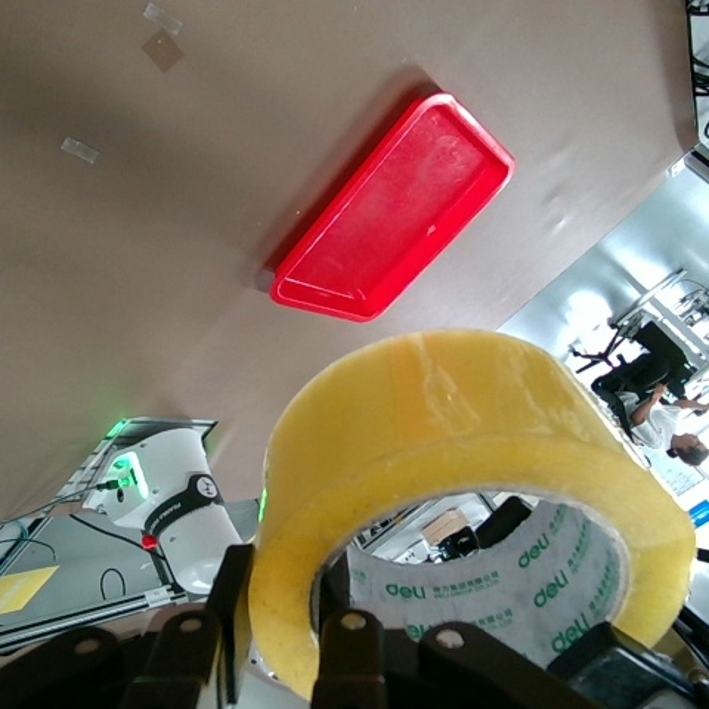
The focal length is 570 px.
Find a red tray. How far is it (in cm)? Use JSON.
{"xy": [435, 170], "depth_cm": 77.9}
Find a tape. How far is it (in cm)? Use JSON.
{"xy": [418, 417], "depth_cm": 12.5}
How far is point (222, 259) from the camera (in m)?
0.71
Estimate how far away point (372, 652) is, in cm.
10.7
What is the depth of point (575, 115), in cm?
85.8
